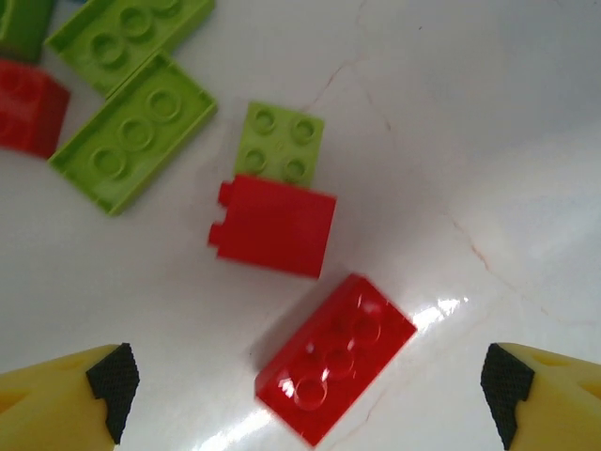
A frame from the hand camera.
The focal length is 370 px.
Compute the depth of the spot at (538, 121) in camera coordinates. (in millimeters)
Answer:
I'd say 183mm.
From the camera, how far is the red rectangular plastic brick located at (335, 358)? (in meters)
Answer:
Roughly 0.148m.
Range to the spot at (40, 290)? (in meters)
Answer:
It's 0.152m away.
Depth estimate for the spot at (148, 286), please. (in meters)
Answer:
About 0.158m.
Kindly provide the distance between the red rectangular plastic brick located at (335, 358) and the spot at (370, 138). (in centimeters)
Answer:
That's roughly 9.8cm.
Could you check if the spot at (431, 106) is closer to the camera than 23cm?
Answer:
yes
